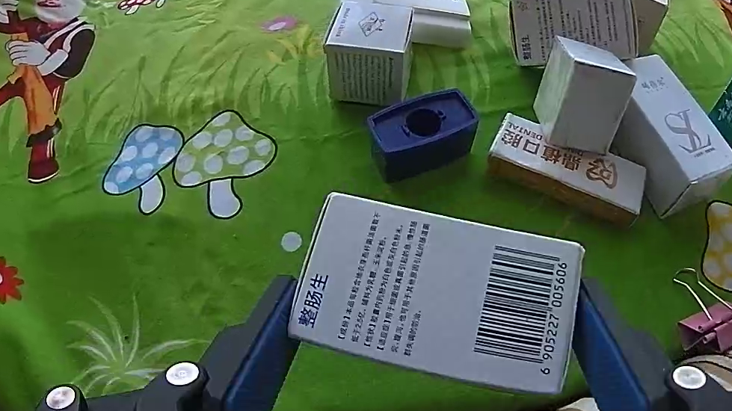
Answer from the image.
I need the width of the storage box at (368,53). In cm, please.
Roughly 4.3 cm
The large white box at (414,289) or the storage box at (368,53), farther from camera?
The storage box
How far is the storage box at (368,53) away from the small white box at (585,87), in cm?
Roughly 10.4 cm
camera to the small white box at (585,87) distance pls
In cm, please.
Roughly 19.7 cm
